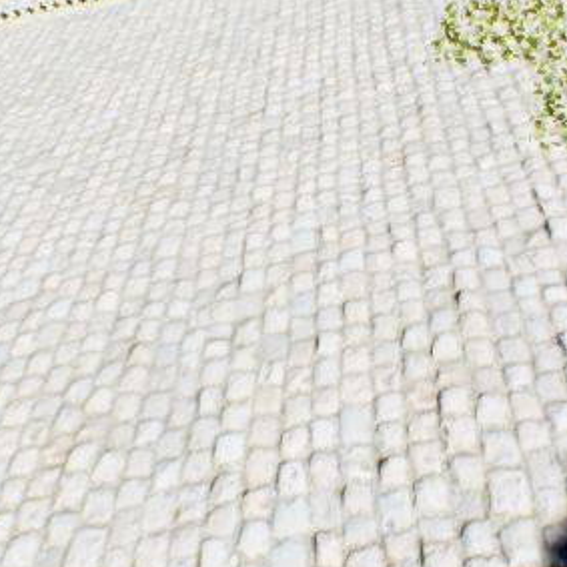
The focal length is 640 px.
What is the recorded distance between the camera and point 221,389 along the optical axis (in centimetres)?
477

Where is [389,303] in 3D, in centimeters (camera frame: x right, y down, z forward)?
(81, 13, 481)

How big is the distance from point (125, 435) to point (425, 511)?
6.91 ft

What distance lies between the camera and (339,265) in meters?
5.20

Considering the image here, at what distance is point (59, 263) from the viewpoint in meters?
6.23

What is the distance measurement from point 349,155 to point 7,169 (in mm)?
4032

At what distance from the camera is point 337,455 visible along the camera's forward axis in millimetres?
4178

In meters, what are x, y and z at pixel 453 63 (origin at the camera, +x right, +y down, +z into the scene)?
(1.90, -2.46, 6.69)

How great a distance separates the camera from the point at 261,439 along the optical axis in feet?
14.5

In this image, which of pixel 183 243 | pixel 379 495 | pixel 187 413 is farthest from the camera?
pixel 183 243

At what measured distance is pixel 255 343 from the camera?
4.94 m

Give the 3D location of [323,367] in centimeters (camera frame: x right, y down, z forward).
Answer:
(30, 55, 462)

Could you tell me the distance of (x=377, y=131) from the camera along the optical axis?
6.24 meters

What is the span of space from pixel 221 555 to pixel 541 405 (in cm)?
206

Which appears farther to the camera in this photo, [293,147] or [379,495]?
[293,147]

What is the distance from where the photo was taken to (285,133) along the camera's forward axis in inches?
262

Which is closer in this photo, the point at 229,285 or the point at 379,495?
the point at 379,495

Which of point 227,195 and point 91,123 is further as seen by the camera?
point 91,123

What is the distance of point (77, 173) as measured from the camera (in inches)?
283

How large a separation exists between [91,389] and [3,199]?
122 inches

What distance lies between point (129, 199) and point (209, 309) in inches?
75.5

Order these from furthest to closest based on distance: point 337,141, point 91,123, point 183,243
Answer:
point 91,123, point 337,141, point 183,243

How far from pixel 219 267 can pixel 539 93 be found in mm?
3520
